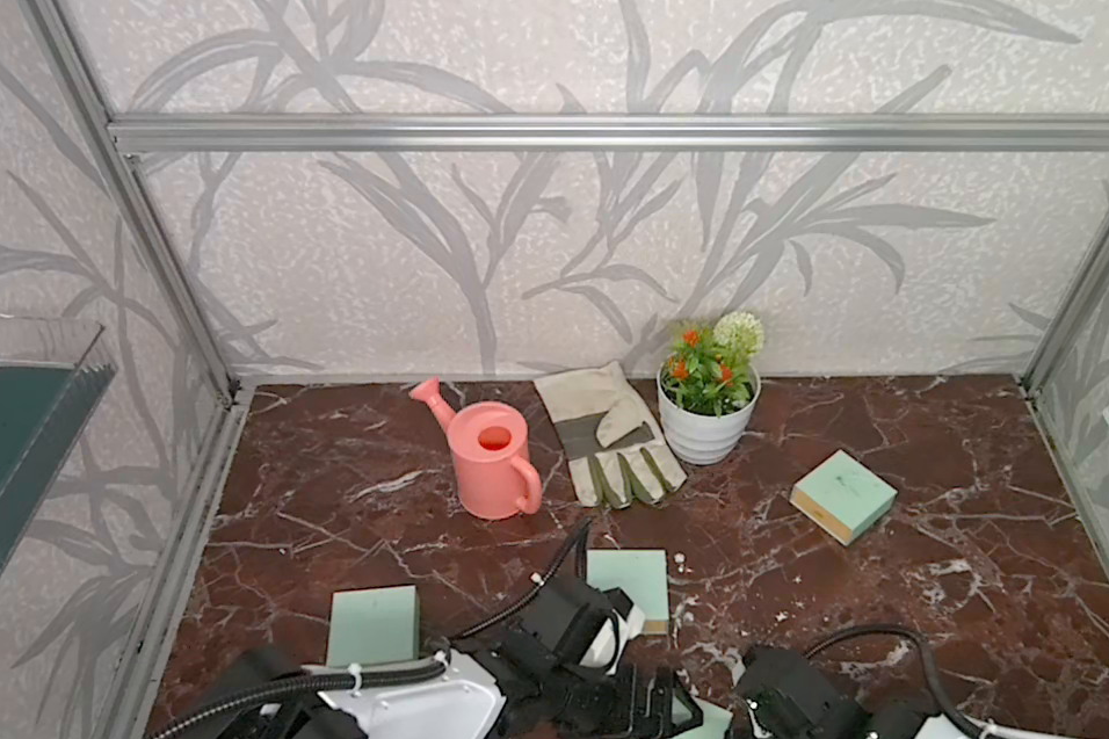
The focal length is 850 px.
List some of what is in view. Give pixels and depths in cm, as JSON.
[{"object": "grey work gloves", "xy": [617, 458], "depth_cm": 112.9}, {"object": "pink watering can", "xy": [495, 478], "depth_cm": 102.3}, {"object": "potted plant white pot", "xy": [709, 382], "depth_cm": 102.3}]
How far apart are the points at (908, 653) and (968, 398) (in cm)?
44.0
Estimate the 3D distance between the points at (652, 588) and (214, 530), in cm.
56.0
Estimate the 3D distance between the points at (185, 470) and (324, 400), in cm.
20.9
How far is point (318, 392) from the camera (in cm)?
123.0
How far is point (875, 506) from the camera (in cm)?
106.3
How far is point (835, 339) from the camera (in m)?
1.24
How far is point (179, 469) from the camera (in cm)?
116.4
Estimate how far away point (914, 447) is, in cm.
116.5
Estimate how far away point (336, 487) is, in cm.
111.9
